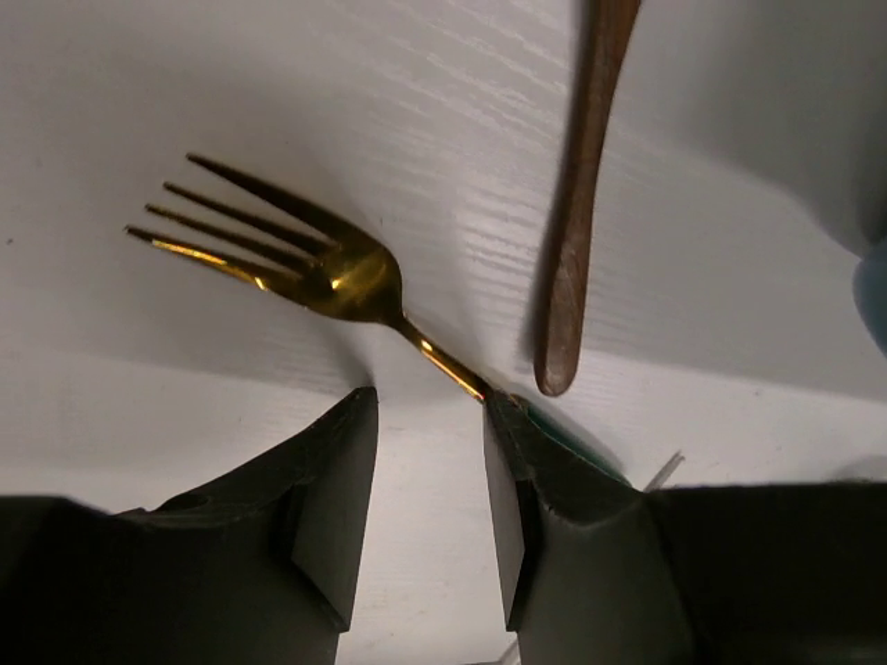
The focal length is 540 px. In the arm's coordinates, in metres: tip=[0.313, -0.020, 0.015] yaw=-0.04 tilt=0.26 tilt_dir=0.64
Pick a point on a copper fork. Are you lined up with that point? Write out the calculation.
Copper fork: at (340, 273)
Where the gripper would land: (423, 389)
Error right in the picture ≈ -0.017 m
Error up in the picture ≈ 0.043 m
Picture right, in the arm's axes = (cos(yaw), sin(yaw)) = (cos(-0.04), sin(-0.04)) = (0.999, -0.040)
Picture up, in the arm's axes = (-sin(yaw), cos(yaw)) = (0.040, 0.999)
Move = error right · picture right + error up · picture up = -0.017 · (0.999, -0.040) + 0.043 · (0.040, 0.999) = (-0.015, 0.044) m
Goal = tip + move = (0.313, -0.020) + (-0.015, 0.044) = (0.298, 0.024) m
Distance to move = √((-0.015)² + 0.044²) = 0.046 m
Lined up (within 0.02 m)? 0.046 ≥ 0.02, so no
